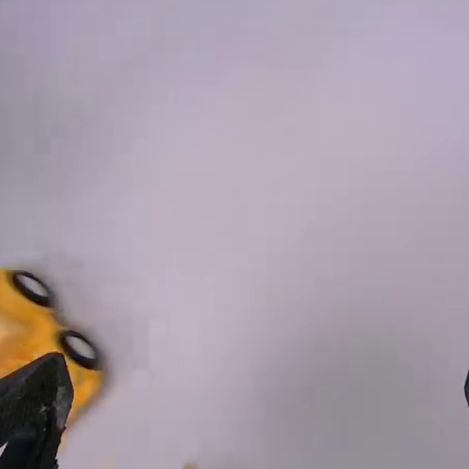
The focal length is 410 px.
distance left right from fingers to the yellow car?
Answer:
13.5 cm to the left
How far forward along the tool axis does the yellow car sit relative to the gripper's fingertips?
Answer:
9.3 cm
